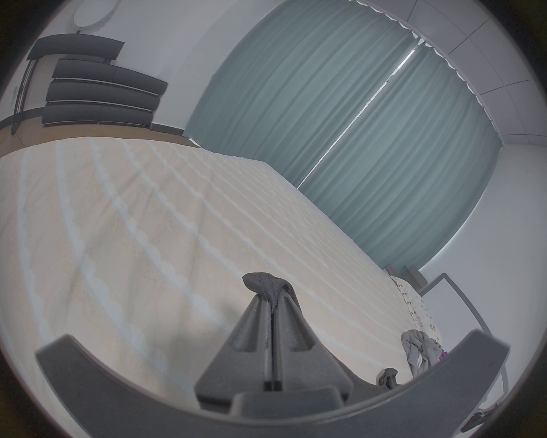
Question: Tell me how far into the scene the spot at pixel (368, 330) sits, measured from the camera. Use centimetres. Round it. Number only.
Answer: 29

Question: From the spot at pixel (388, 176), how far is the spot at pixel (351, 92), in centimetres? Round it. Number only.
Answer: 87

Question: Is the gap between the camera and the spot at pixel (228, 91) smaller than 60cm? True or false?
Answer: false

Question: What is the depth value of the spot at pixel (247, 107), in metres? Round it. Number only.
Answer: 1.38

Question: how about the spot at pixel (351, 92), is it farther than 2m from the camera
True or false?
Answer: false

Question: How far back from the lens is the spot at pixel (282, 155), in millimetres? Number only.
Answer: 1404

